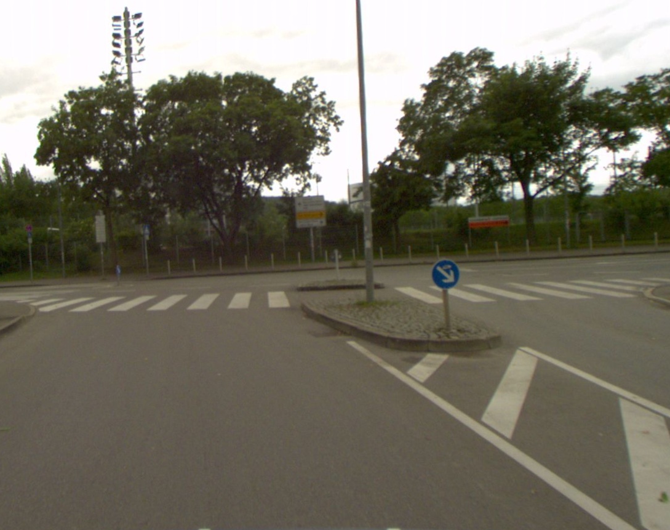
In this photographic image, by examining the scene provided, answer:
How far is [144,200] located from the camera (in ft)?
125

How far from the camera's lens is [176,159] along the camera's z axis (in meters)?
30.8

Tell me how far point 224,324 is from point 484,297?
722cm

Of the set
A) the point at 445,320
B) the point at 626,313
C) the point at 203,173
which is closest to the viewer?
the point at 445,320

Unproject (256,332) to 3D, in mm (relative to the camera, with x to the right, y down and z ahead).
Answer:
(-1532, 1239, 10375)

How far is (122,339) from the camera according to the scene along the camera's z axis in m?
9.54

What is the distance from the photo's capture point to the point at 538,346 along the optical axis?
8778 millimetres

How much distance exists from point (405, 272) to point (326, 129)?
58.0 feet

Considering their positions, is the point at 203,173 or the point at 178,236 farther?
the point at 178,236

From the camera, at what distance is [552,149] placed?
128ft

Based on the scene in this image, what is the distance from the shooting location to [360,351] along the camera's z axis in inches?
334

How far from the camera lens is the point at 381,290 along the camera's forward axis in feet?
59.2

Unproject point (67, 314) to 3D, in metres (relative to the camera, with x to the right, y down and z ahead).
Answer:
(-6.77, 1.27, 13.02)

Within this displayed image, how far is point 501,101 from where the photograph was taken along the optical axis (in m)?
37.3

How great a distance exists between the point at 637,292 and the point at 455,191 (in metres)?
25.5

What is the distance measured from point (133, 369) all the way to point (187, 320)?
4887 millimetres

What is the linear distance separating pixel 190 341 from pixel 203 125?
24.4 m

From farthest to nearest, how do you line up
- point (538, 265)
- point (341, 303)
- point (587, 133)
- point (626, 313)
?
point (587, 133) → point (538, 265) → point (341, 303) → point (626, 313)

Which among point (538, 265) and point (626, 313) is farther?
point (538, 265)

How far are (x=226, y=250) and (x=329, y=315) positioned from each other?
1224 inches

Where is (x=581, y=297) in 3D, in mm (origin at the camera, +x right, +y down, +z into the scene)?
(5534, 739, 15068)

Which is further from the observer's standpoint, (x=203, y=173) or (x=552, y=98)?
(x=552, y=98)

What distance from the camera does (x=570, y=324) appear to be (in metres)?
10.8
